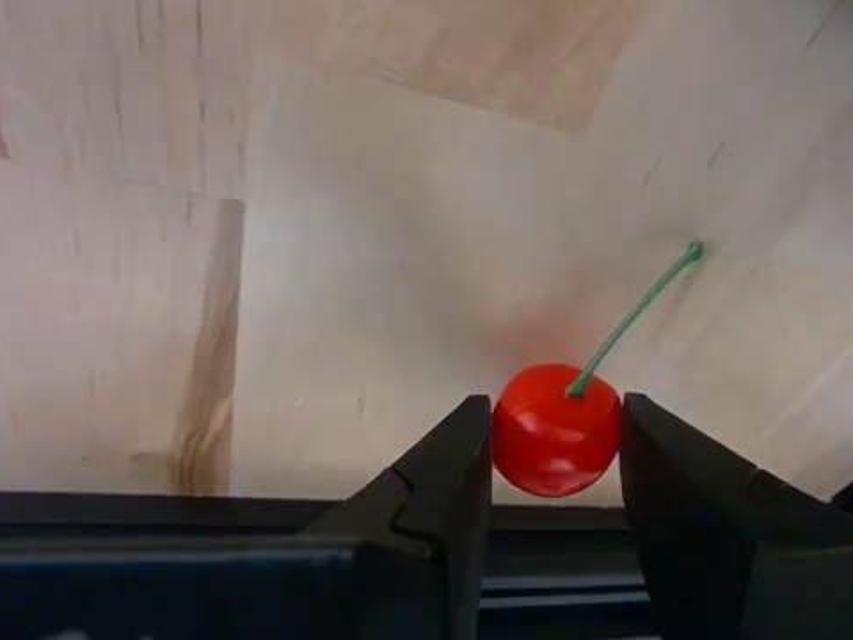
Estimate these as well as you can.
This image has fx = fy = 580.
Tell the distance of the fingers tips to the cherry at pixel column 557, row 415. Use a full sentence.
From the fingertips, the distance to the cherry at pixel column 557, row 415 comes to 13 mm.
